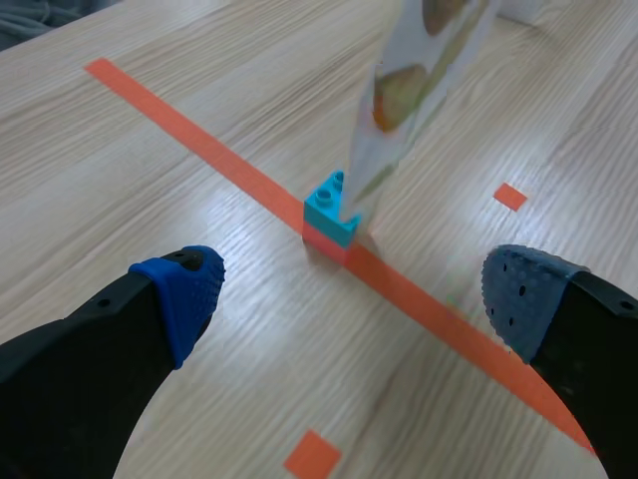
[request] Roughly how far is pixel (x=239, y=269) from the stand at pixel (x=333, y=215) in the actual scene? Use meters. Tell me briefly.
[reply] The distance is about 0.070 meters.
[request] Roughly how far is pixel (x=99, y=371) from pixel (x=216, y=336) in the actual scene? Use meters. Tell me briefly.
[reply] The distance is about 0.144 meters.
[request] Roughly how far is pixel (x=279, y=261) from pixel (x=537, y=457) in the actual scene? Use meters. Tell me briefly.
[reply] The distance is about 0.173 meters.
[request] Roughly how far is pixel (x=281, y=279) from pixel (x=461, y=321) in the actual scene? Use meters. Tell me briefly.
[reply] The distance is about 0.109 meters.
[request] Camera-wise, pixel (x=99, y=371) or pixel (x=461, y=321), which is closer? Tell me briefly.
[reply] The nearer one is pixel (x=99, y=371).
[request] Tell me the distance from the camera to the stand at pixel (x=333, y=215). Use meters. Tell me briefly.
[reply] About 0.211 meters from the camera.
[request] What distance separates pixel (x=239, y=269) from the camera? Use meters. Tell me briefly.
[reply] Pixel (x=239, y=269) sits about 0.238 meters away.
